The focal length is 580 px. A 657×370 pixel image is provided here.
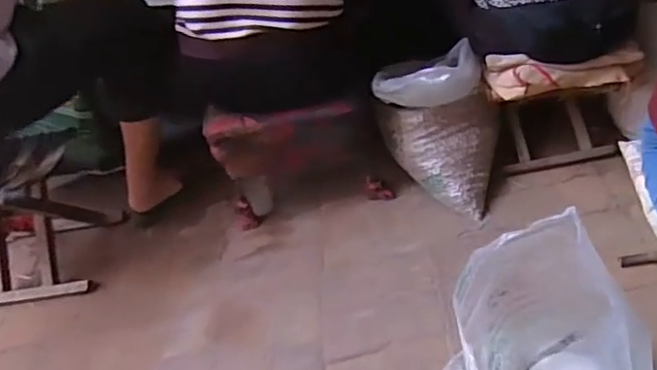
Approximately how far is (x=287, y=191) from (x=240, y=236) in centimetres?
15.0

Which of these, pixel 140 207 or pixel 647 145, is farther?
pixel 140 207

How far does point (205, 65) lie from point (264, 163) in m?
0.237

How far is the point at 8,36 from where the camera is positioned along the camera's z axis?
119.2 centimetres

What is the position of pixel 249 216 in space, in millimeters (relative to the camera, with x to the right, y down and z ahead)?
(-168, 70, 1419)

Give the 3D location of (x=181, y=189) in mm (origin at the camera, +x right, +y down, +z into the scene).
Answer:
(-352, 10, 1585)

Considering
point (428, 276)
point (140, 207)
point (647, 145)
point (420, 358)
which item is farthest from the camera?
point (140, 207)

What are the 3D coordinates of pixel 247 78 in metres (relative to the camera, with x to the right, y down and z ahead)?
(-0.158, -0.227, 1.285)

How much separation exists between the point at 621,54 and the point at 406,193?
0.582 metres

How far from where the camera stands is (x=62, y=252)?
1422 millimetres

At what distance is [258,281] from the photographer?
4.250 ft

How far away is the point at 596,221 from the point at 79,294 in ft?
3.614

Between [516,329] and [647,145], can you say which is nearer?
[647,145]

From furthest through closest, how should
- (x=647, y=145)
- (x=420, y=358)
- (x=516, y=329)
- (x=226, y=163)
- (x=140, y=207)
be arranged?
(x=140, y=207) > (x=226, y=163) > (x=420, y=358) > (x=516, y=329) > (x=647, y=145)

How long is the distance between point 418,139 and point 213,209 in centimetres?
54.2

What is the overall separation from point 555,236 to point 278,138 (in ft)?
2.157

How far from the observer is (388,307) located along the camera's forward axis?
3.878 ft

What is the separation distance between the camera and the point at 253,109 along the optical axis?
4.455 ft

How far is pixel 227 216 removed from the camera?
1.492 metres

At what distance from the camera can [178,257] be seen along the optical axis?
1.396 m

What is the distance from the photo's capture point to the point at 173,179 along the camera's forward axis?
156.7cm

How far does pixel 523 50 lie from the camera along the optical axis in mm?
1158

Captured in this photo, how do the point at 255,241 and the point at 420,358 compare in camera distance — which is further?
the point at 255,241
